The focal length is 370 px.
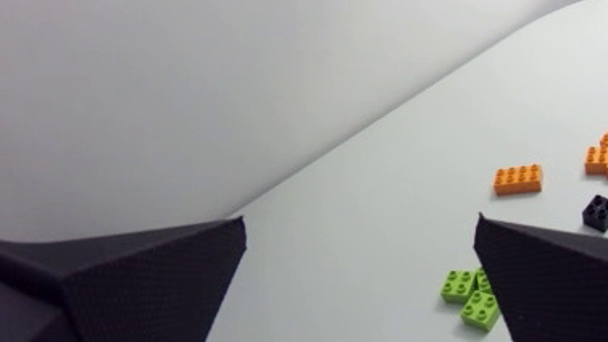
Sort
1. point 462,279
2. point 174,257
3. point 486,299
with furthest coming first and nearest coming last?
1. point 462,279
2. point 486,299
3. point 174,257

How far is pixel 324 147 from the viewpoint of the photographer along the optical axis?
0.851 meters

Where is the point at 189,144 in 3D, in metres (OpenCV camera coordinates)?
(-0.255, -0.054, 0.783)

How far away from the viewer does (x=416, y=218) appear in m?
0.495

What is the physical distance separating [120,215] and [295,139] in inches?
18.45

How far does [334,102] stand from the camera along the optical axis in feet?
2.678

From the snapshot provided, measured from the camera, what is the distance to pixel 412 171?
592 millimetres

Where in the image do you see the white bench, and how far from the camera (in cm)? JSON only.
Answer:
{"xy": [374, 329], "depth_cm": 38.1}

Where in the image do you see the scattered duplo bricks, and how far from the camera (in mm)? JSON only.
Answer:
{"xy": [599, 210], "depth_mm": 291}

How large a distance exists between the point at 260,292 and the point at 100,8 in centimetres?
63.6

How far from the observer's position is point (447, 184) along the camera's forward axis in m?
0.513

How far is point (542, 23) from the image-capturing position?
2.516 feet

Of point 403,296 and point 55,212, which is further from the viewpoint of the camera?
point 55,212

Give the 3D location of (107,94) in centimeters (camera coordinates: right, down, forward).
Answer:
(-43.2, -15.1, 70.1)

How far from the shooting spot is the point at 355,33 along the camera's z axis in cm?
76.8

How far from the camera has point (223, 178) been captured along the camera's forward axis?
82.8 cm

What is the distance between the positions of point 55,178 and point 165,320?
0.878 metres

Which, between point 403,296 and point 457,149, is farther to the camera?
point 457,149

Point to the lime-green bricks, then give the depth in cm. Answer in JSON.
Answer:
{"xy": [468, 292], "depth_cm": 32.7}

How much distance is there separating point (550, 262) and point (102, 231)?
0.943 metres
